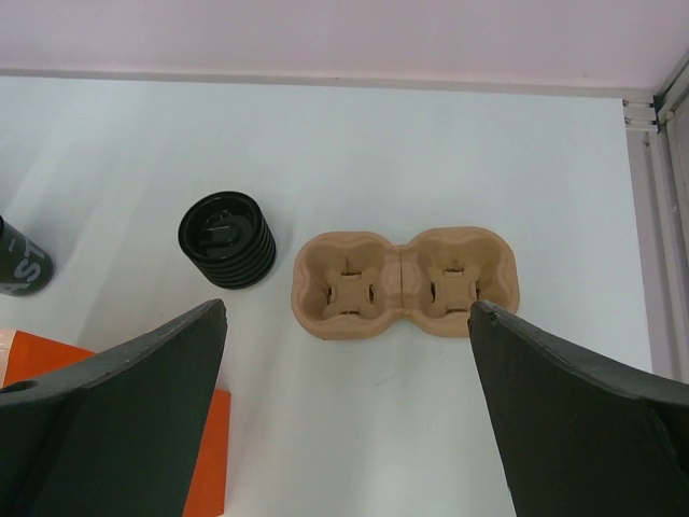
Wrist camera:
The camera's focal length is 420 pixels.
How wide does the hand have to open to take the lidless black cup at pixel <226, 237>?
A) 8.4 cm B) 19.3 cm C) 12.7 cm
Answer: A)
